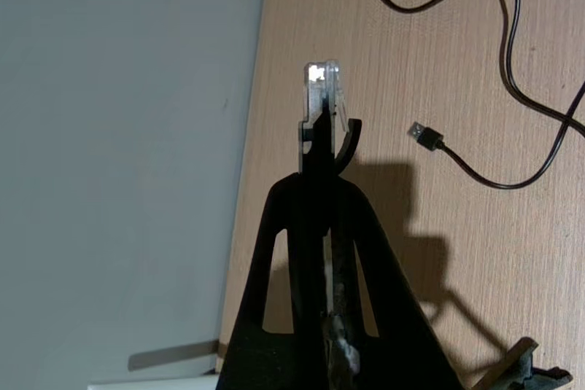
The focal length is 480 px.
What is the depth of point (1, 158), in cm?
29.5
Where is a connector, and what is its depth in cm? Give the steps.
Position in the image: (424, 134)
Edge pixels: (410, 129), (442, 145)
Size in the image = √((442 - 410)² + (145 - 129)²) = 36 px
True size ≈ 3.2 cm
Distance = focal length · true size / size in the image = 480 · 3.2 / 36 = 42.7 cm
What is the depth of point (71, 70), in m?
0.334
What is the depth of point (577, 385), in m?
0.318
